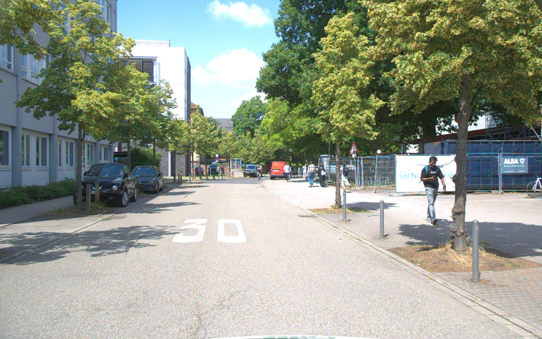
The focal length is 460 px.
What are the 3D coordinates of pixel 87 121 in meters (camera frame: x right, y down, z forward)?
(-5.61, -1.30, 13.64)

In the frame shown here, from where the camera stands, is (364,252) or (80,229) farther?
(80,229)

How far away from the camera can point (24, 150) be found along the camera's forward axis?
22354 mm

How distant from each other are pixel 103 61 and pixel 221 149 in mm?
48769

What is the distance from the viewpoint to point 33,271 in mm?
6576

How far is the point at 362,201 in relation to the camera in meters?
19.1

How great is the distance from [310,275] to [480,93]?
179 inches

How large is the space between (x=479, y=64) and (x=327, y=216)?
328 inches

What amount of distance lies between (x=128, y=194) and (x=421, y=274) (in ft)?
43.7

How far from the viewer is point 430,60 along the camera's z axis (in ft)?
22.2

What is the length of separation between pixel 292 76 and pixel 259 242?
26118mm

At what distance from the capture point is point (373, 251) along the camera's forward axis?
338 inches

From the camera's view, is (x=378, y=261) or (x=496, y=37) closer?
(x=496, y=37)

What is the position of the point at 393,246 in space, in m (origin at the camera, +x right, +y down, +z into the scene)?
(2.35, 1.50, 9.02)

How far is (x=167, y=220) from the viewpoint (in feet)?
42.2

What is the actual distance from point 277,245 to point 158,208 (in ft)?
30.3

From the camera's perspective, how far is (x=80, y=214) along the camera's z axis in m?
14.4

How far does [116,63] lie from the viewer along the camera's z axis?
1511 cm

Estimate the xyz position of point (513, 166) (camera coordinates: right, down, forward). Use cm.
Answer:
(1256, -3, 2401)

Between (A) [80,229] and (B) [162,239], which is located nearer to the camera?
(B) [162,239]

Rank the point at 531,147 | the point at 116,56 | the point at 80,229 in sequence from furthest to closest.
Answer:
1. the point at 531,147
2. the point at 116,56
3. the point at 80,229

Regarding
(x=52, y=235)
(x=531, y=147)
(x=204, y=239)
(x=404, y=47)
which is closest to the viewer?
(x=404, y=47)

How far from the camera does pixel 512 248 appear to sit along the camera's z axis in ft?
27.6
